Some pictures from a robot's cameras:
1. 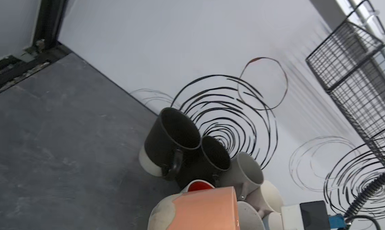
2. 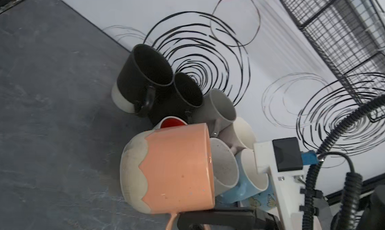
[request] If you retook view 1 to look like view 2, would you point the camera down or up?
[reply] down
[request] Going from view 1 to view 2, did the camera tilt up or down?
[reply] down
